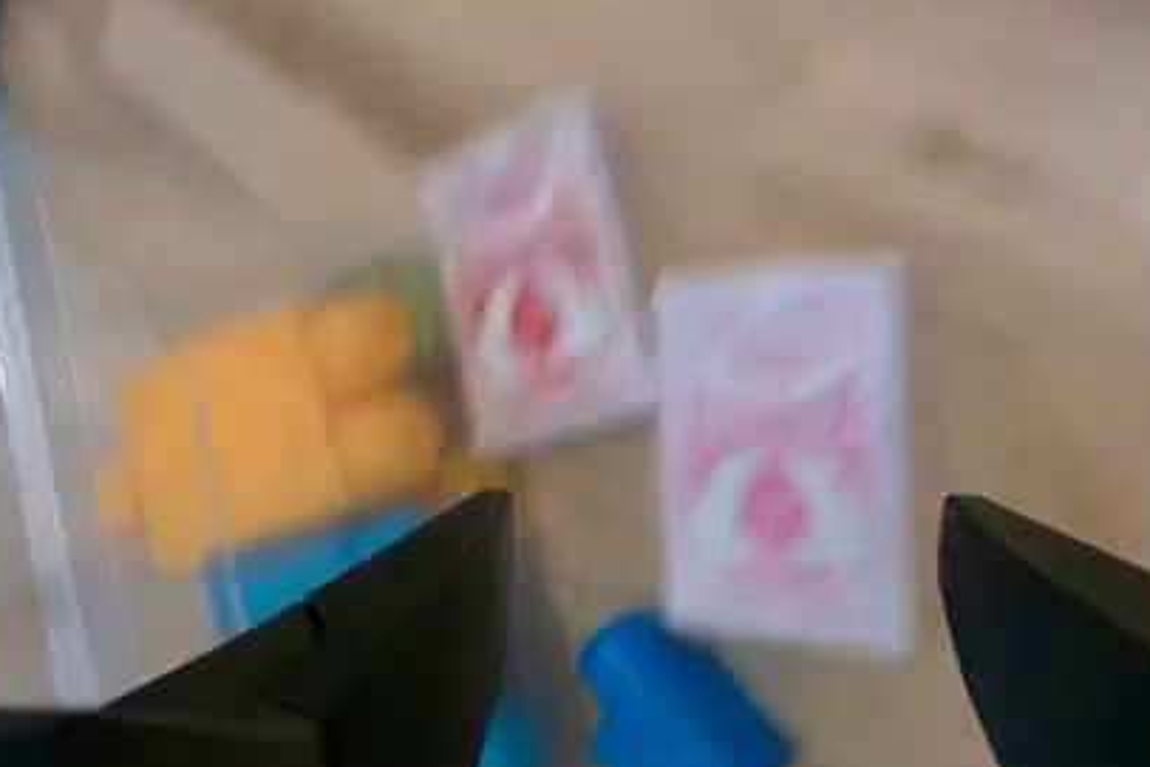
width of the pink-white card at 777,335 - 6.5 centimeters
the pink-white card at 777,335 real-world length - 9.3 centimeters
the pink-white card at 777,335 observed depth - 22.9 centimeters
